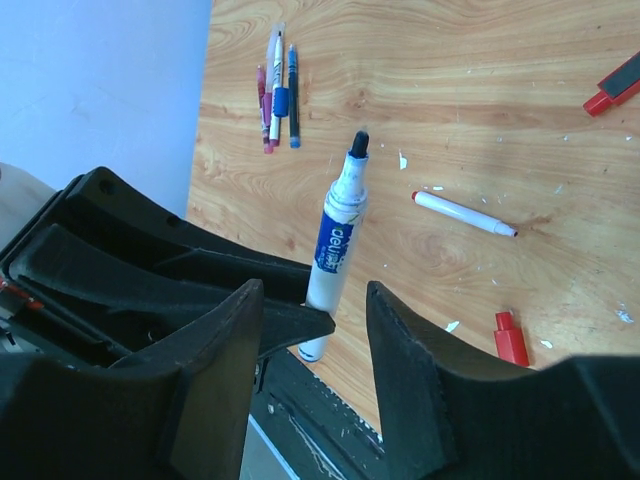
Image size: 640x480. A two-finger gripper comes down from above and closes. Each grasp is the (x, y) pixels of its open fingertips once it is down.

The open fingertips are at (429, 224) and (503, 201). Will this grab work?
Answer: No

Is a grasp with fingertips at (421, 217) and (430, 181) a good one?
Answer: Yes

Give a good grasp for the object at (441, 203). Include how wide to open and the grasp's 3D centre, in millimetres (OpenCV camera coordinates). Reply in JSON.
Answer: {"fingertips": [[454, 234], [470, 191]], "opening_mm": 32, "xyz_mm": [101, -17, 270]}

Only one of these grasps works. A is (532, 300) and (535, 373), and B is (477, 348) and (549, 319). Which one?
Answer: B

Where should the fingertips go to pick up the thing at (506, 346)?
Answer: [[485, 340], [540, 331]]

